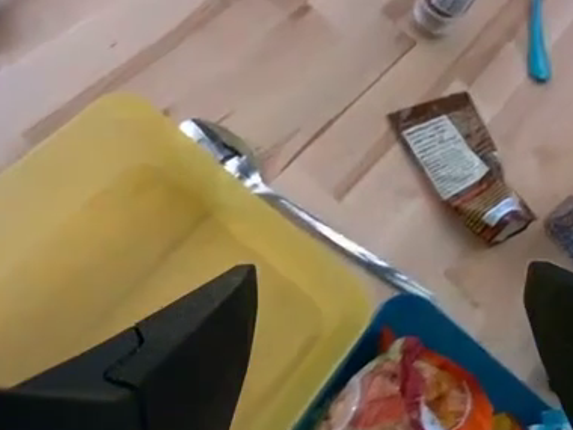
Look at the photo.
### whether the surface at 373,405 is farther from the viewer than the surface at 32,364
No.

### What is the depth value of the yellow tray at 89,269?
0.307 metres.

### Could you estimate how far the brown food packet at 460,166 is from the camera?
0.348 metres.

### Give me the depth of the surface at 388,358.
0.234 metres.

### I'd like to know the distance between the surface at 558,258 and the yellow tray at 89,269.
0.325 metres.

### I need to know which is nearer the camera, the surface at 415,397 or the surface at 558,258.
The surface at 415,397.

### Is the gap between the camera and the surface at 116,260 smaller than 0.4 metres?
Yes.

